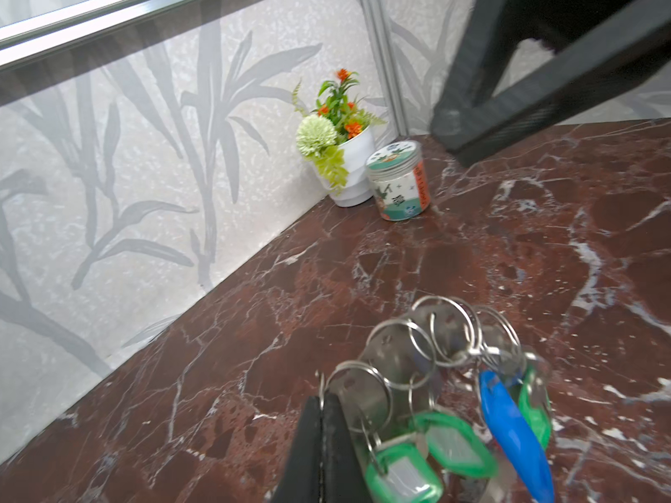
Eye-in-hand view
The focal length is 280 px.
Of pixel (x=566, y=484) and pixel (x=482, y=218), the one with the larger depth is pixel (x=482, y=218).
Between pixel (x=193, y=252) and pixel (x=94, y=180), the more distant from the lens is pixel (x=193, y=252).
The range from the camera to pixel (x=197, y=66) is 18 in.
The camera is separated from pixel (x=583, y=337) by 9 in.
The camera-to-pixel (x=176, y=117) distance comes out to 18 in.
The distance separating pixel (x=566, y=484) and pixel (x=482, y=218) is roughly 11 in.
